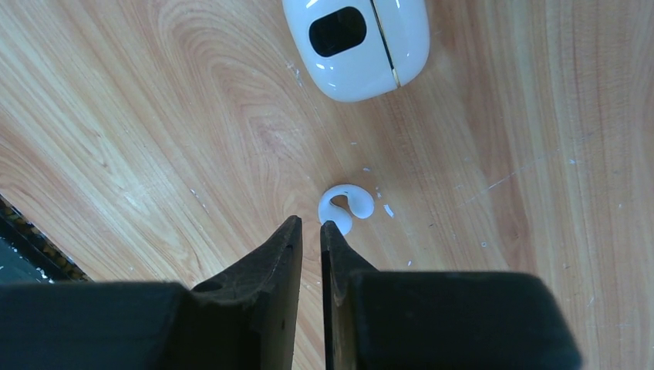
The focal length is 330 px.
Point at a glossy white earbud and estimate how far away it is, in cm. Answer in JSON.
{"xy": [359, 198], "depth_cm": 16.4}
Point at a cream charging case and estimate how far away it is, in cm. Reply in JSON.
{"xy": [362, 38], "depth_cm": 10.7}
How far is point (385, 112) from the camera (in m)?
0.14
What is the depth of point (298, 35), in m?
0.11
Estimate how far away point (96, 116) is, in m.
0.16
